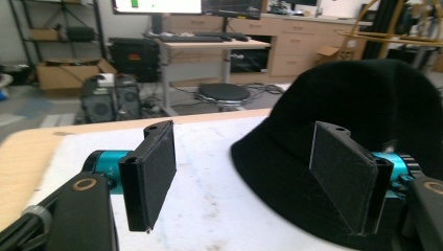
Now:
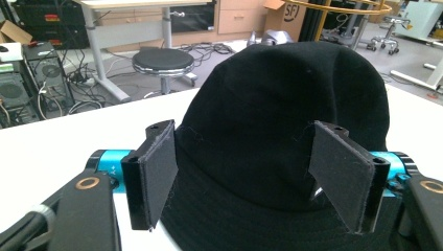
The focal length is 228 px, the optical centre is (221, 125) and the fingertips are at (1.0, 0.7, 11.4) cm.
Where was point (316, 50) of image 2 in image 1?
[379, 62]
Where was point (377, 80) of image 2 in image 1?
[433, 89]
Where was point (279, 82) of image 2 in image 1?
[349, 83]
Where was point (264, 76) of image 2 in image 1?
[338, 79]
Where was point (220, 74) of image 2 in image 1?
[305, 79]
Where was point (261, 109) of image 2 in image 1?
[335, 102]
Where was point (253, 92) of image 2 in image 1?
[329, 90]
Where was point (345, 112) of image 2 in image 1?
[404, 115]
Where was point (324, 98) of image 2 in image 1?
[386, 98]
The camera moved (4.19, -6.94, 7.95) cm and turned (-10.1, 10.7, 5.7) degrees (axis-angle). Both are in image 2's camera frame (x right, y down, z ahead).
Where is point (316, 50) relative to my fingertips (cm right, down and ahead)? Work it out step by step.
Same point in image 1: (379, 62)
Lens distortion: small
With the camera's turn undone = (379, 62) rotated by (10.1, -10.7, -5.7) degrees = (322, 12)
Shift in y = 12 − 50 = -38 px
Pixels from centre = 12 − 125 = -113 px
Depth = (focal length × move down − pixels from centre × move ahead) / shift = (228 × (-6.94) − (-113) × 7.95) / (-38) = (-1582.32 − (-898.35)) / (-38) = -683.97 / (-38) = 18.0 cm
Right of the camera = (x − centre x) × depth / focal length = (316 − 221) × 18.0 / 228 = 7.5 cm
Down from the camera = (y − centre y) × depth / focal length = (50 − 125) × 18.0 / 228 = -5.9 cm
From the fingertips = (right, down, depth) − fingertips = (7.5, -5.9, 18.0) − (1.0, 0.7, 11.4) = (6.5, -6.6, 6.6) cm
Would the fingertips close on that exact spot? no
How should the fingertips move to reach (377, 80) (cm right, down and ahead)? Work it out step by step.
Same point in image 1: (433, 89)
Lens distortion: small
With the camera's turn undone = (433, 89) rotated by (10.1, -10.7, -5.7) degrees = (367, 37)
Shift in y = 37 − 80 = -43 px
Pixels from centre = 37 − 125 = -88 px
Depth = (focal length × move down − pixels from centre × move ahead) / shift = (228 × (-6.94) − (-88) × 7.95) / (-43) = (-1582.32 − (-699.6)) / (-43) = -882.72 / (-43) = 20.5 cm
Right of the camera ≈ 14.2 cm
Down from the camera ≈ -4.1 cm
From the fingertips = (right, down, depth) − fingertips = (14.2, -4.1, 20.5) − (1.0, 0.7, 11.4) = (13.2, -4.8, 9.1) cm
Would the fingertips close on that exact spot? no
